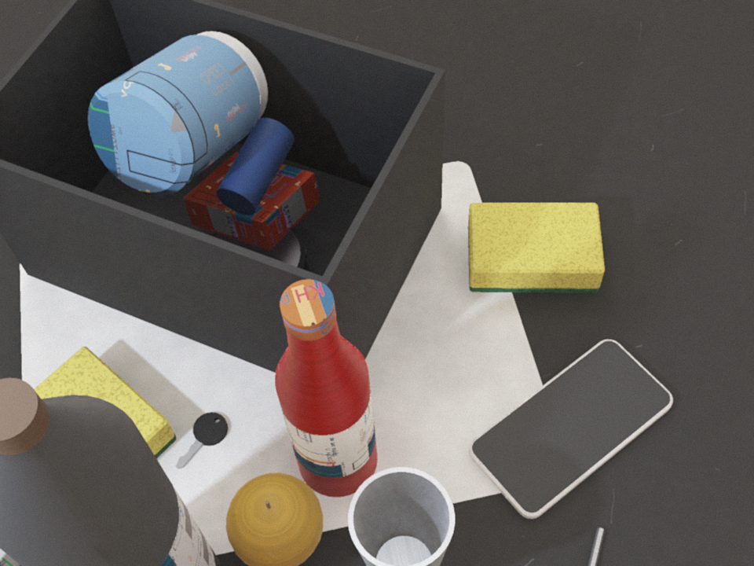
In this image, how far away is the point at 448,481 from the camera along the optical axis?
0.728 metres

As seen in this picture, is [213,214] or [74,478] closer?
[74,478]

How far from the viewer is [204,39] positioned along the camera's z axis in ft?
2.432

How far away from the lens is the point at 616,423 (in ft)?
2.421

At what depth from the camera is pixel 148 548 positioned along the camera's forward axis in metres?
0.522

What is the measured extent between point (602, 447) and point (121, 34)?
0.522 meters

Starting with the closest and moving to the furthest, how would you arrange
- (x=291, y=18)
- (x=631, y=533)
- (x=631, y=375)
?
1. (x=631, y=533)
2. (x=631, y=375)
3. (x=291, y=18)

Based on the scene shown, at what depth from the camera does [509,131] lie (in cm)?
90.2

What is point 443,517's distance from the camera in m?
0.631

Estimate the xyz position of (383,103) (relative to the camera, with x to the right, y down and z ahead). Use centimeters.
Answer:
(0.5, -14.0, 76.7)

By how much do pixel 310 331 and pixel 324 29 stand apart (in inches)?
20.51

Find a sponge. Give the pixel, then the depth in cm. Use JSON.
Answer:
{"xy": [535, 248], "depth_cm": 79.4}

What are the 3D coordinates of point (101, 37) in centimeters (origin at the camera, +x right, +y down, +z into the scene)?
(-22.8, -20.4, 81.6)

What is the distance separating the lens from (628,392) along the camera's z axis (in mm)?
751

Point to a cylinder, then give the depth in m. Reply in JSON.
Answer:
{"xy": [255, 166], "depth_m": 0.751}

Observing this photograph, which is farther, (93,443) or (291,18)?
(291,18)

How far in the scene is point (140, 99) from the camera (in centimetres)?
67.4

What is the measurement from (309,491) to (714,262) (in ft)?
1.283

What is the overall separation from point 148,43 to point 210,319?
0.256 meters
